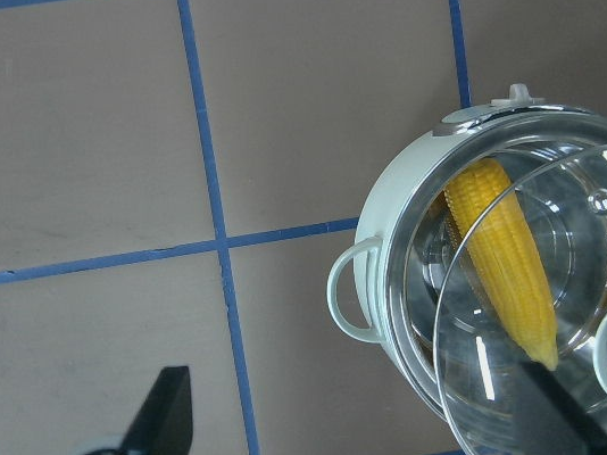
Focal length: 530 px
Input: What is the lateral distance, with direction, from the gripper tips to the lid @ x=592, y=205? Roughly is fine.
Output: 23 cm right
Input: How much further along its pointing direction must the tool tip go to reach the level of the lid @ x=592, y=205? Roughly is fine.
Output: 28 cm
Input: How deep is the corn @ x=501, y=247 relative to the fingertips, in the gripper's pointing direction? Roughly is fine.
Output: 24 cm
